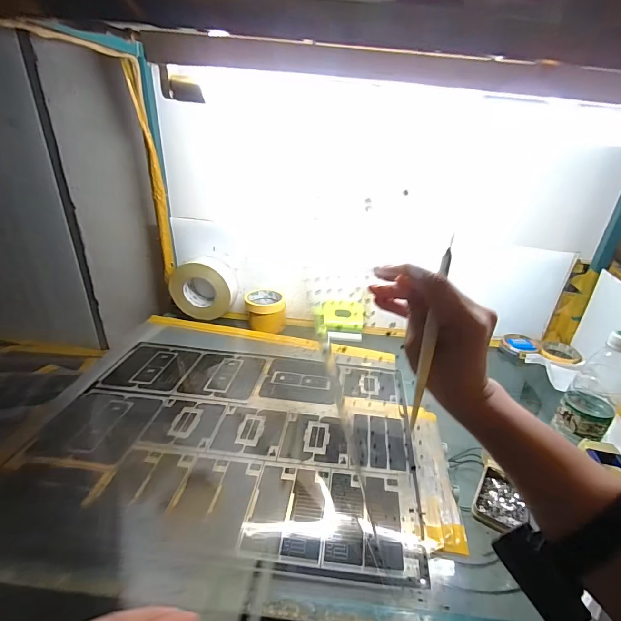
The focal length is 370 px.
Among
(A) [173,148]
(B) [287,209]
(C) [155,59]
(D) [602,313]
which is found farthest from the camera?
(B) [287,209]

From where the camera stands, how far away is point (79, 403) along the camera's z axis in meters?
0.638

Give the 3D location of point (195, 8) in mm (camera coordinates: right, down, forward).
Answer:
(-130, -343, 452)

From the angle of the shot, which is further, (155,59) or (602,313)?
(602,313)

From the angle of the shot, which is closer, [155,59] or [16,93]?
[155,59]

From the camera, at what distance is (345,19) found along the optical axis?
474 millimetres

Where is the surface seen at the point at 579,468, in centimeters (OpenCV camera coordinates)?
(18.7, 11.0, 23.7)

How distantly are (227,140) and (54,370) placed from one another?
82.2 cm

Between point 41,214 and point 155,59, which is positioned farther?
point 41,214

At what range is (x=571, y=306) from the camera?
0.874 meters

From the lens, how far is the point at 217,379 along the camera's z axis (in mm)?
699

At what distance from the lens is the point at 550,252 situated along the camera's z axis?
2.792 ft

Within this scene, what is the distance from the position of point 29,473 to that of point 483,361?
56.5cm

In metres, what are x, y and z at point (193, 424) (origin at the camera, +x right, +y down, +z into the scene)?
(-0.186, 0.186, 0.596)

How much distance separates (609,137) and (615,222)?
17.4 centimetres

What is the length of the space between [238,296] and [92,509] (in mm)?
572

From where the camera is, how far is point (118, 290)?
1.068 metres

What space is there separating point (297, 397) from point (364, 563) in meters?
0.293

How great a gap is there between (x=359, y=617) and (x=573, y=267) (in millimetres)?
856

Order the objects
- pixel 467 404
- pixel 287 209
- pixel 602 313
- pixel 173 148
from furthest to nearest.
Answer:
pixel 287 209 → pixel 173 148 → pixel 602 313 → pixel 467 404

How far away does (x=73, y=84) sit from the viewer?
85.8 centimetres

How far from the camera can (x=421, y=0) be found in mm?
460

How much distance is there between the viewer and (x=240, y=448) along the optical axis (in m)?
0.549
